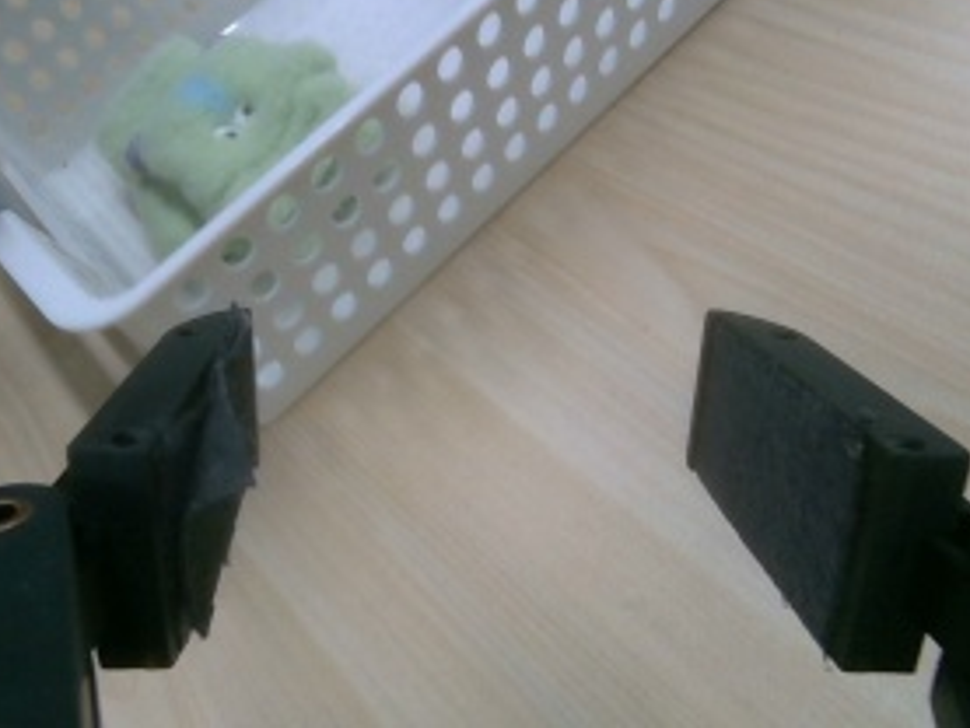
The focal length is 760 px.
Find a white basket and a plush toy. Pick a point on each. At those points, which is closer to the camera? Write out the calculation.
White basket: at (495, 1), depth ≈ 19.6 cm
Plush toy: at (218, 106), depth ≈ 26.1 cm
Depths: 19.6 < 26.1
Closer to the camera: white basket
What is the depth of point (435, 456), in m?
0.22
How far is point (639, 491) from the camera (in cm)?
19.9
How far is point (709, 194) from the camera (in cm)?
24.0
